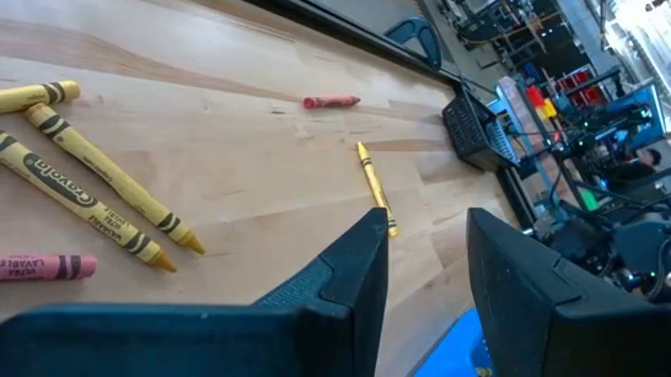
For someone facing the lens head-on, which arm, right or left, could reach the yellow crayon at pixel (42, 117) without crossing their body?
Right.
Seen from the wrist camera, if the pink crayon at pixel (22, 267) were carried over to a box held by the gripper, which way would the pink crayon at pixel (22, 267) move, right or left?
Right.
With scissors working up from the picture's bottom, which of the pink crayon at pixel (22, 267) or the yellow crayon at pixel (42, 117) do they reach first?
The pink crayon.
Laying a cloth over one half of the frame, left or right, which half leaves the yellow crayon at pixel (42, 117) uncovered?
Right.
